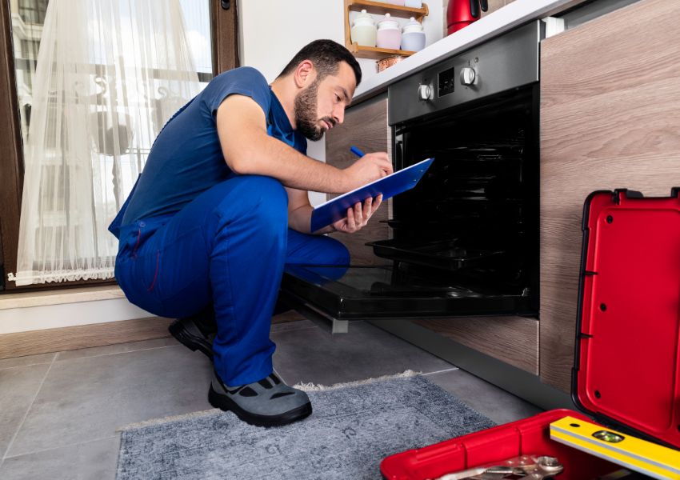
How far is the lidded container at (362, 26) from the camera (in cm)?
215.0
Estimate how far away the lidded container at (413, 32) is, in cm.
211.1
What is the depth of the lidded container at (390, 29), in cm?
212.7
